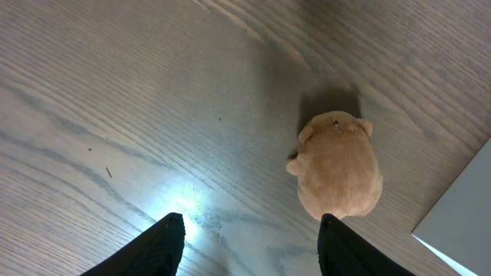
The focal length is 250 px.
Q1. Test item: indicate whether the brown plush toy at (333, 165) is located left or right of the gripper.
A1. Hmm, right.

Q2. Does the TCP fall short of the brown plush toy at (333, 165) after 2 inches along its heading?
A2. yes

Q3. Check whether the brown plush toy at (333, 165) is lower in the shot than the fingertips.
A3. No.

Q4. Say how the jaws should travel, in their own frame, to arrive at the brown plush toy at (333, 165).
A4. The gripper should go 3.0 inches right, 1.8 inches down and 4.6 inches forward.

